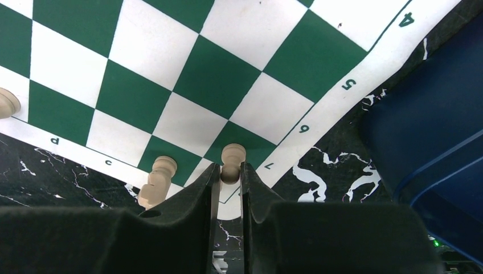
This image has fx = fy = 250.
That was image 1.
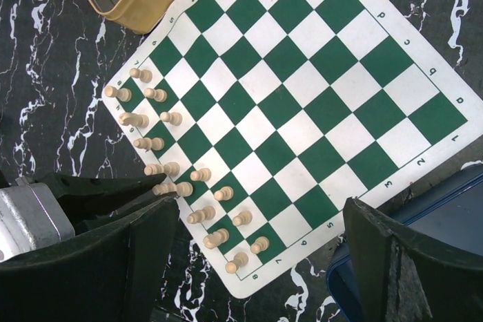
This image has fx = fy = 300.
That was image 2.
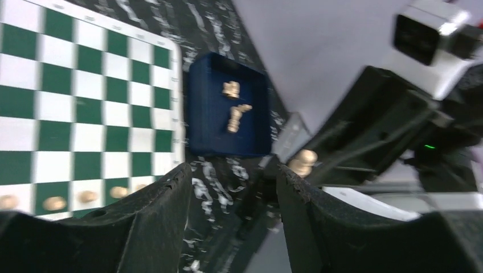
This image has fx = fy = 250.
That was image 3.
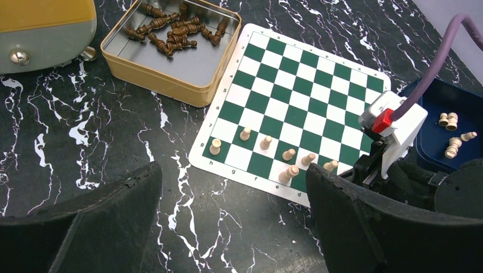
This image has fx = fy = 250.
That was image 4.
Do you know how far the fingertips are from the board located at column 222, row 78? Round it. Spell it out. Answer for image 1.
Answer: five centimetres
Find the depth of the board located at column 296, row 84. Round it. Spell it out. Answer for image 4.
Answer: forty-seven centimetres
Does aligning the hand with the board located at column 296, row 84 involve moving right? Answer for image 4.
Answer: yes
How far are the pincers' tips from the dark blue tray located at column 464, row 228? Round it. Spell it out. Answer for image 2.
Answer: twenty-three centimetres
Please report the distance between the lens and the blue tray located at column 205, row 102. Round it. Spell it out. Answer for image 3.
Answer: forty-two centimetres
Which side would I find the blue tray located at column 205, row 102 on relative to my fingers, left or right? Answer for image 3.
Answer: left
